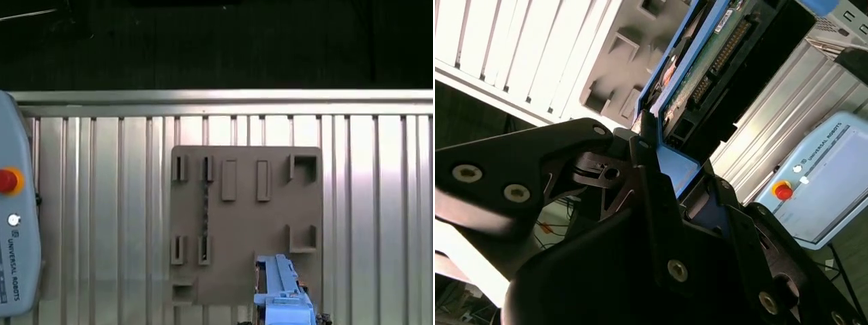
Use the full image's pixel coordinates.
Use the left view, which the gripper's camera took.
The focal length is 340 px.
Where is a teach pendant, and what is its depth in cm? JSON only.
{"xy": [8, 234], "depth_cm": 42.9}
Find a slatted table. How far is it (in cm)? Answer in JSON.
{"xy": [415, 208], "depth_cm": 47.0}
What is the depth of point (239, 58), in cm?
129.7
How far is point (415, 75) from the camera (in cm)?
129.5
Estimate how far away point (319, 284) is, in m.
0.464
